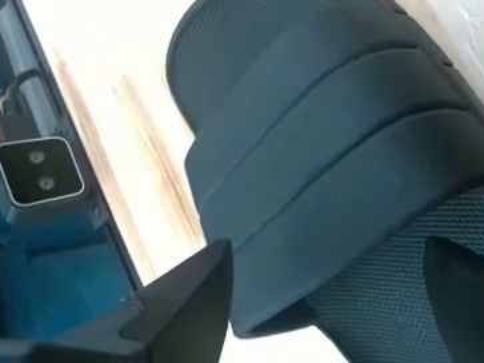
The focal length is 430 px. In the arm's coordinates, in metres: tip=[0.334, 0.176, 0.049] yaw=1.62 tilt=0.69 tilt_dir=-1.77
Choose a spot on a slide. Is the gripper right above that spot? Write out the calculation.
Slide: at (380, 215)
Going straight down, the gripper lands at: (342, 247)
Error right in the picture ≈ 0.010 m
Error up in the picture ≈ 0.011 m
Picture right, in the arm's axes = (cos(yaw), sin(yaw)) = (cos(1.62), sin(1.62)) = (-0.049, 0.999)
Picture up, in the arm's axes = (-sin(yaw), cos(yaw)) = (-0.999, -0.049)
Move = error right × picture right + error up × picture up = 0.010 × (-0.049, 0.999) + 0.011 × (-0.999, -0.049) = (-0.011, 0.009) m
Goal = tip + move = (0.334, 0.176) + (-0.011, 0.009) = (0.323, 0.185) m
Length of the move = √((-0.011)² + 0.009²) = 0.014 m
Lined up (within 0.02 m)? 0.014 < 0.02, so yes
